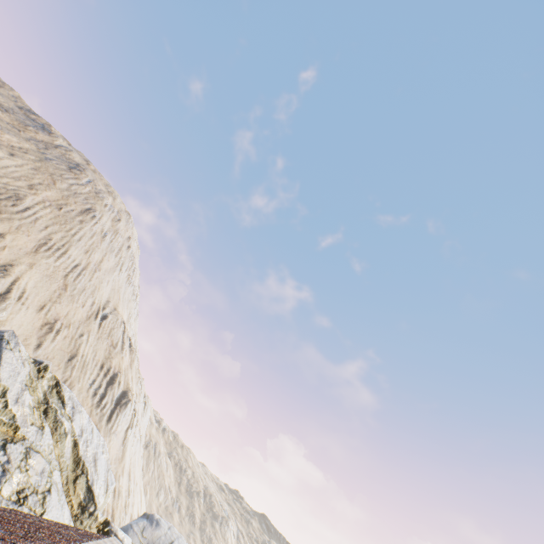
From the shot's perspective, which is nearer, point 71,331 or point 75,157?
point 71,331

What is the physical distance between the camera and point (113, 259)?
201ft

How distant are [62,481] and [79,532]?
702 centimetres

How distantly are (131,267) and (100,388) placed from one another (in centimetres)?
4017

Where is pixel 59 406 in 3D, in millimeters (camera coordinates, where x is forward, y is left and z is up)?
(15742, 12274, -7797)

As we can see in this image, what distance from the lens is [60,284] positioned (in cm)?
4022

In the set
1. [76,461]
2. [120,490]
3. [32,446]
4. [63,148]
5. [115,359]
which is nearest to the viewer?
[32,446]

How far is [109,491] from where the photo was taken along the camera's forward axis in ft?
54.9

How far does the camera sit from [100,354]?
43.2 m

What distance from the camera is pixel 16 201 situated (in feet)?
121

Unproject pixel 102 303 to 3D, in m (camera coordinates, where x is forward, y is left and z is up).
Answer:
(50.91, 31.74, -5.97)

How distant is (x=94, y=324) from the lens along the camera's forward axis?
148 ft

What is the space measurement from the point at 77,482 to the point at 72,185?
56048 millimetres

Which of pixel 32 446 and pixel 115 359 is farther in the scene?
pixel 115 359

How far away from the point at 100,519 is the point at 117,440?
2715 centimetres

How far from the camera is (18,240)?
3475 cm

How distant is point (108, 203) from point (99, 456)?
61983 mm

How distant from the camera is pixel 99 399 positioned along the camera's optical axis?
3762 centimetres

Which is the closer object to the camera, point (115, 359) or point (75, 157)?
point (115, 359)

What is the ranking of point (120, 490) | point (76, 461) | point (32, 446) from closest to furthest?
point (32, 446) → point (76, 461) → point (120, 490)

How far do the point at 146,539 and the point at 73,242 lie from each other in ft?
144

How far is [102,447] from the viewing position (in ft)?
59.0

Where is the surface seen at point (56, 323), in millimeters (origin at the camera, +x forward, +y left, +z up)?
(35812, 28370, -6771)
